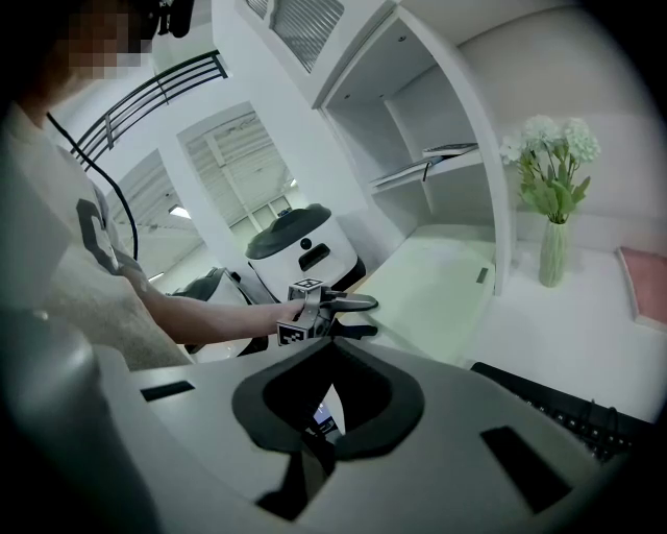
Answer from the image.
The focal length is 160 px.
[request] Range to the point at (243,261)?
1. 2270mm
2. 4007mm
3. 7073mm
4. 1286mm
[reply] 4.
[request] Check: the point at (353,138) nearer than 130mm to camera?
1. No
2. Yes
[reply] 1.
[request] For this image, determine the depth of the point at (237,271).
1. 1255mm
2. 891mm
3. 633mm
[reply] 1.
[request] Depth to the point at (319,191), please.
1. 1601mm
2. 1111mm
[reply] 2.
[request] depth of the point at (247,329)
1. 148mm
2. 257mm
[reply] 2.
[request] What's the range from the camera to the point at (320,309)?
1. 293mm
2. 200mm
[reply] 1.
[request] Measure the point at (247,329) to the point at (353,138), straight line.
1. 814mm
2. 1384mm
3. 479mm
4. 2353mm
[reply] 3.
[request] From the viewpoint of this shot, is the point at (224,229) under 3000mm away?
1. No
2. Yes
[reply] 2.
